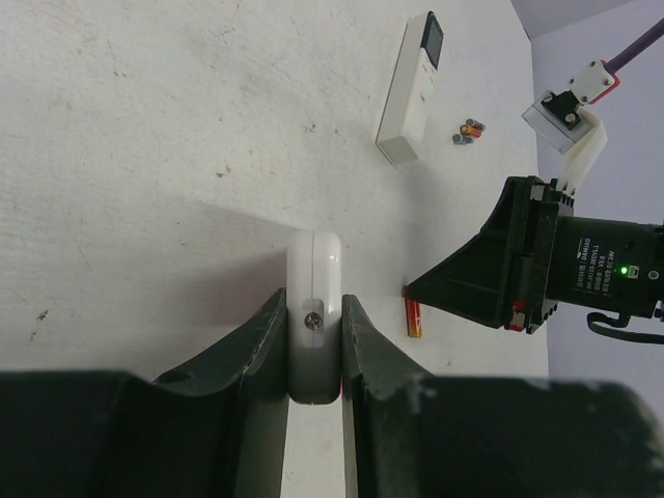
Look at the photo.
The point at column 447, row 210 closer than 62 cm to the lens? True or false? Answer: True
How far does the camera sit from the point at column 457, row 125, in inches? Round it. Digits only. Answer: 18
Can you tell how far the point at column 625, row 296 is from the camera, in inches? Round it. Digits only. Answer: 9
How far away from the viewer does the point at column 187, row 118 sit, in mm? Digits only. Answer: 190
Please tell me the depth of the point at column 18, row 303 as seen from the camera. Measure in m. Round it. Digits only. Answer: 0.13
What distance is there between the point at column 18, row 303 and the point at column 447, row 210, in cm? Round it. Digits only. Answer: 37
